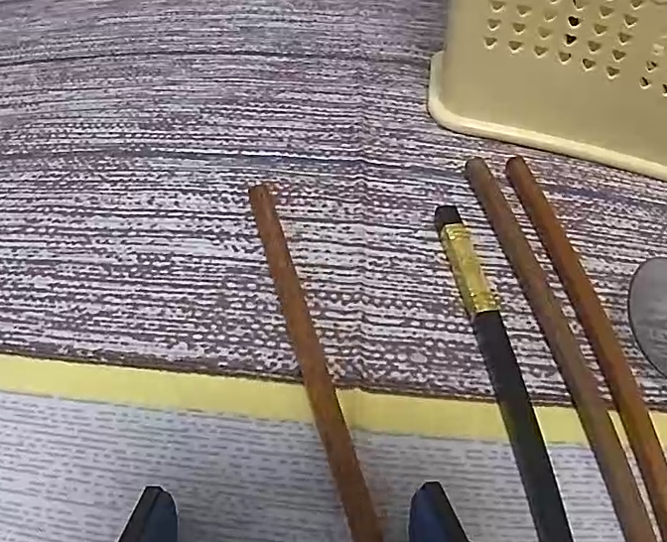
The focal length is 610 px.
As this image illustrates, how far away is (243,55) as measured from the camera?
25.3 cm

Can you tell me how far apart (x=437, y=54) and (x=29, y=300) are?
0.635 ft

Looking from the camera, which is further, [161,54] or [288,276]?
[161,54]

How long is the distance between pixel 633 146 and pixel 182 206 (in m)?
0.165

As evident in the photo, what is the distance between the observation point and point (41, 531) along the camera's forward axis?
0.376 feet

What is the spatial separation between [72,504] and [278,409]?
5.3cm

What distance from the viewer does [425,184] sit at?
198 millimetres

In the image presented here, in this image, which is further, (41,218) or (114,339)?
(41,218)

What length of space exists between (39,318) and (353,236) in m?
0.093

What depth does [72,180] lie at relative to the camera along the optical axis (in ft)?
0.629

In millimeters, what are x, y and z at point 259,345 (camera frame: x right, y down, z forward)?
(-19, 19, 152)

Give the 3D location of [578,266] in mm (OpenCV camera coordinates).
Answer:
(73, -3, 172)

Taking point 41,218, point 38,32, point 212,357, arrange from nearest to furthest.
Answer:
point 212,357, point 41,218, point 38,32

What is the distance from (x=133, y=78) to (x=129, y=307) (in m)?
0.125

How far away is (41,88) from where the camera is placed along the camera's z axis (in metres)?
0.235

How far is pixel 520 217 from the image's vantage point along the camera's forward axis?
0.623ft

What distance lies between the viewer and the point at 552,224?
18.2cm

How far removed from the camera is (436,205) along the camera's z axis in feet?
0.627

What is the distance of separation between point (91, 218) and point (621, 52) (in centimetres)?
18.5

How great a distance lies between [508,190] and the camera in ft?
0.654

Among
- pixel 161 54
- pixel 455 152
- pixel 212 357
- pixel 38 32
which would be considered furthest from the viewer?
pixel 38 32

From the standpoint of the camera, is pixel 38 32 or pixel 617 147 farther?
pixel 38 32

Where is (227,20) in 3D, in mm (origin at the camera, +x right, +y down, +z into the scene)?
(-49, -124, 278)
